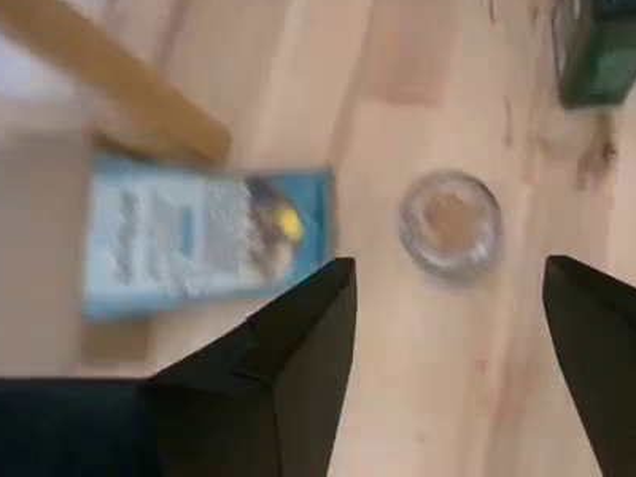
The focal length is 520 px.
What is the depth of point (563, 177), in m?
0.247
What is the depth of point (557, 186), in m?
0.246
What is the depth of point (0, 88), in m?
0.316
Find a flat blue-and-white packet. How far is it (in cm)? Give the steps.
Position in the image: (204, 240)
Edge pixels: (84, 236), (329, 251)
Size in the image = √((329 − 84)² + (251 − 236)²) = 245 px
Physical size ≈ 10.5 cm
Distance from the camera = focal length × physical size ÷ size in the image = 520 × 10.5 ÷ 245 = 22.3 cm
